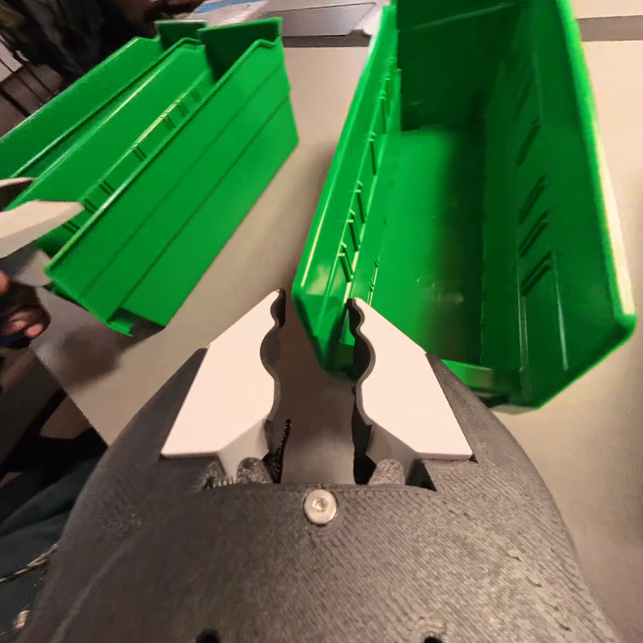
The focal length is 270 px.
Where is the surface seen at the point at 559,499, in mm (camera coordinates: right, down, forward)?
(121, 90, 137)

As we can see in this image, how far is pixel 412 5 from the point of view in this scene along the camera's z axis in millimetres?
209

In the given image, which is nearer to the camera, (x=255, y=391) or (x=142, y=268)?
(x=255, y=391)

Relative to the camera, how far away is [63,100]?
0.956 feet

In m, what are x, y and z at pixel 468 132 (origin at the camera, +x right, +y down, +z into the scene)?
(0.140, -0.181, 0.258)

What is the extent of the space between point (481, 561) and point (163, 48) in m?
0.52

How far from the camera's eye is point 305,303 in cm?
11.5

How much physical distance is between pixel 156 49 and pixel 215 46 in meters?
0.12

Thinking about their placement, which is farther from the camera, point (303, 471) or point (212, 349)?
point (303, 471)

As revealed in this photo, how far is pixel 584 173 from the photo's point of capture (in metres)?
0.10

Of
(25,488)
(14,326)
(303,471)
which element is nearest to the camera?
(303,471)

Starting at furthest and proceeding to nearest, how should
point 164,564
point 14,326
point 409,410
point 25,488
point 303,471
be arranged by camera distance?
point 25,488 → point 14,326 → point 303,471 → point 409,410 → point 164,564

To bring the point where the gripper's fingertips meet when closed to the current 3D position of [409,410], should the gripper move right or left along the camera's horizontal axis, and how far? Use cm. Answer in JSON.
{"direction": "right", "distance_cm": 2.6}

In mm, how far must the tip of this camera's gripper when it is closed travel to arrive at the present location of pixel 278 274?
104

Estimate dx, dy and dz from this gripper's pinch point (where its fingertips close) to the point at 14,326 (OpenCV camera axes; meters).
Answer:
(-0.263, 0.019, 0.079)

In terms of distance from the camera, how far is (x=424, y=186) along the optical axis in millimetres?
244

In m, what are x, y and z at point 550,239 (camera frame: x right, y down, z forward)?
(0.101, -0.036, 0.119)

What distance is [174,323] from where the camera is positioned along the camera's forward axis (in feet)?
0.82

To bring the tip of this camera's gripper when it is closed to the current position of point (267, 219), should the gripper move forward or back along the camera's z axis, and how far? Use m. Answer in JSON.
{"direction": "forward", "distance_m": 0.127}

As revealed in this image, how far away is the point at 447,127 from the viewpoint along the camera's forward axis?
0.27 metres

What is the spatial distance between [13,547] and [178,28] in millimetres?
547

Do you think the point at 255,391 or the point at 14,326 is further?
the point at 14,326

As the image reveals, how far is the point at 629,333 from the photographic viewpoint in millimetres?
78

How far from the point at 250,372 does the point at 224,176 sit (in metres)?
0.23

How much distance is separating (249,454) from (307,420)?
4.79 inches

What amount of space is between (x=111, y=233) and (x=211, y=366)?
0.516 ft

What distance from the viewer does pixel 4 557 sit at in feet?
0.75
